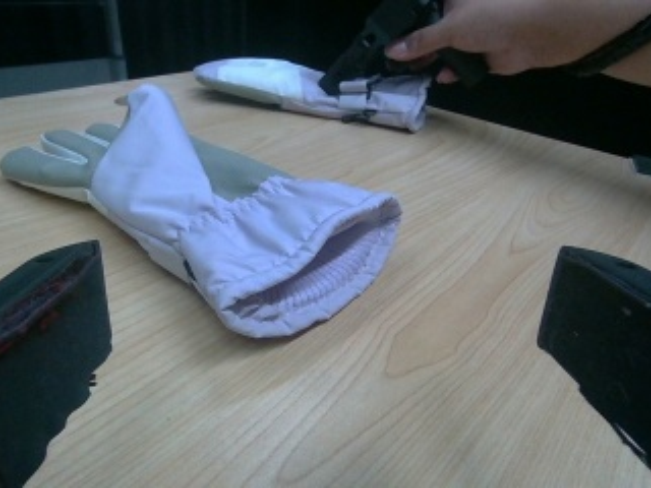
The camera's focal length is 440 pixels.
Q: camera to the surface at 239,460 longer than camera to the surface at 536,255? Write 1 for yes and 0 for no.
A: 0
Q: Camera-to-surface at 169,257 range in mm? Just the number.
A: 193
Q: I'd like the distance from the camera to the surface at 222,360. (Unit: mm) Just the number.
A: 169
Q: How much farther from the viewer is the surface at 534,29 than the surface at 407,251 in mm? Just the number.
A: 85
